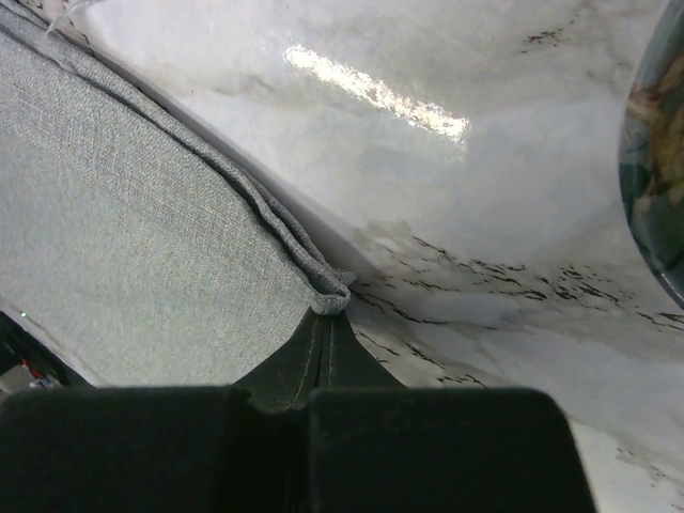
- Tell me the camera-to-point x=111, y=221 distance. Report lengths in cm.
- Point x=111, y=221 has a depth from the camera of 20.0 centimetres.
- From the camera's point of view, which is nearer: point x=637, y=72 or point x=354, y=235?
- For point x=637, y=72 versus point x=354, y=235, closer to the camera is point x=637, y=72.
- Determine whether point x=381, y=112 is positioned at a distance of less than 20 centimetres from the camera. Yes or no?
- yes
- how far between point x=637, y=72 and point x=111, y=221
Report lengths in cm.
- The distance of point x=637, y=72 from point x=111, y=221 is about 20.7 centimetres.
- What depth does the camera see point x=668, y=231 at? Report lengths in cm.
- The camera sees point x=668, y=231 at a depth of 8.1 centimetres.
